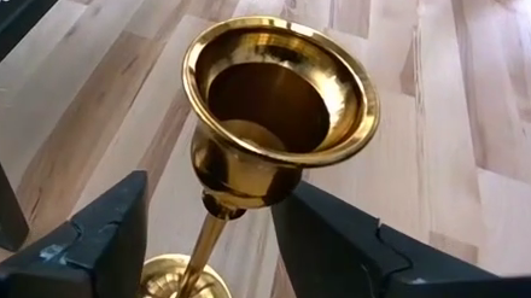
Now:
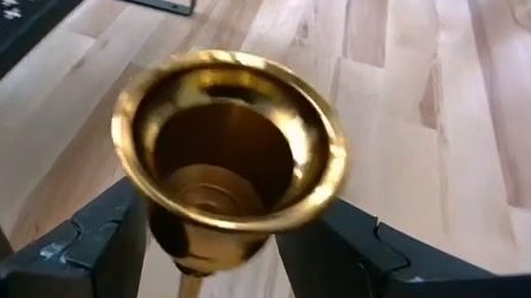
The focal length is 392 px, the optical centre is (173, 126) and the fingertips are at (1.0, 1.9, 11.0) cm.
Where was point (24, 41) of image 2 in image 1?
[38, 6]
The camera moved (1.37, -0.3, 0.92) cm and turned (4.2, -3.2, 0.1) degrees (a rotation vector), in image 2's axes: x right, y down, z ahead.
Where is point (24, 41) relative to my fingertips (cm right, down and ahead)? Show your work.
In image 1: (38, 6)
Lens distortion: small
Without the rotation = (38, 6) rotated by (-4.2, 3.2, -0.1) degrees = (64, 39)
Shift in x = 64 - 24 = 40 px
Pixels from centre = 64 - 173 = -109 px
Depth = (focal length * move right - pixels from centre * move ahead) / shift = (392 * 1.37 - (-109) * 0.92) / 40 = (537.04 - (-100.28)) / 40 = 637.32 / 40 = 15.9 cm
Right of the camera = (x - centre x) * depth / focal length = (24 - 173) * 15.9 / 392 = -6.0 cm
Down from the camera = (y - centre y) * depth / focal length = (41 - 126) * 15.9 / 392 = -3.4 cm
Offset = (right, down, depth) - fingertips = (-6.0, -3.4, 15.9) - (1.0, 1.9, 11.0) = (-7.0, -5.3, 4.9) cm
Between the fingers? no
